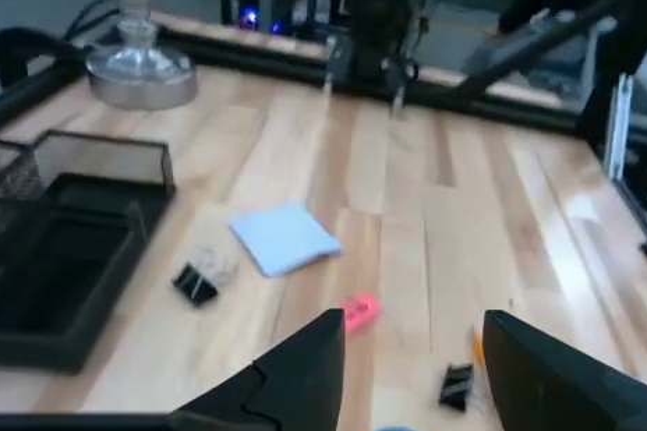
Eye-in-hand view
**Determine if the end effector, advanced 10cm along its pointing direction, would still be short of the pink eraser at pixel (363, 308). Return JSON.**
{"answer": true}

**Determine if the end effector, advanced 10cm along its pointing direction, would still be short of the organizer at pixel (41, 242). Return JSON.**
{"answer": true}

